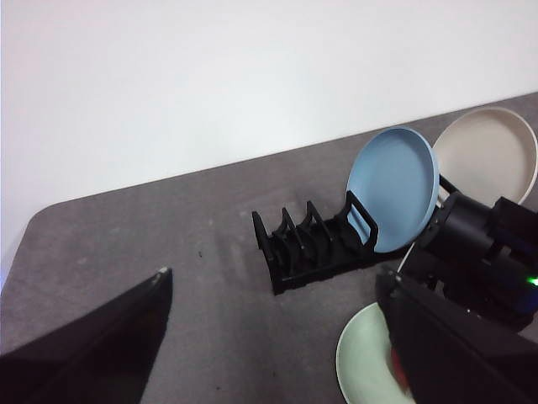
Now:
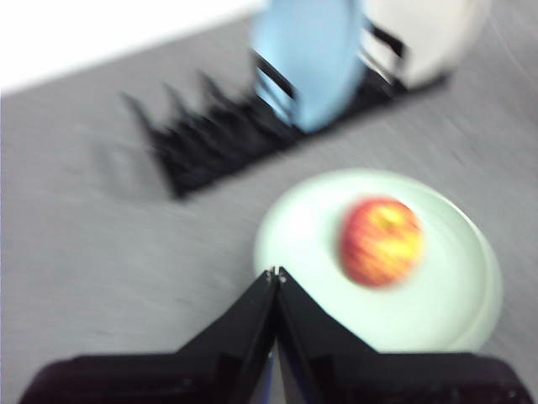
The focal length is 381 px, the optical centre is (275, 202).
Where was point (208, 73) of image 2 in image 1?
[304, 187]
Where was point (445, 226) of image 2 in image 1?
hidden
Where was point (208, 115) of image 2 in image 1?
[304, 227]
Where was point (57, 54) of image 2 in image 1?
[195, 158]
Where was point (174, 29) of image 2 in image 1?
[281, 145]
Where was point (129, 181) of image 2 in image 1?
[242, 271]
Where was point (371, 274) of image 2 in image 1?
hidden
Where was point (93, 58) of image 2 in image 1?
[219, 162]
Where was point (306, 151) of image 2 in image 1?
[379, 268]
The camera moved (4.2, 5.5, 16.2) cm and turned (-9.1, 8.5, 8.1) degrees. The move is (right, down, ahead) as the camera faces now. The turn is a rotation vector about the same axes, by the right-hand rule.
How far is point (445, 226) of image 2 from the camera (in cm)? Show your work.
In image 1: hidden, so can't triangulate
Depth ≈ 37.2 cm
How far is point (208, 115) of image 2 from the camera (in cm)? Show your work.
In image 1: (304, 227)
Lens distortion: small
Corrected for the turn = (304, 227) rotated by (9.1, -8.5, -8.1) degrees = (246, 166)
Parallax in y = 166 - 115 = 51 px
Pixels from centre = 166 - 202 = -36 px
Depth = (focal length × move down - pixels from centre × move ahead) / parallax = (381 × 5.5 - (-36) × 16.2) / 51 = (2095.5 - (-583.2)) / 51 = 2678.7 / 51 = 52.5 cm
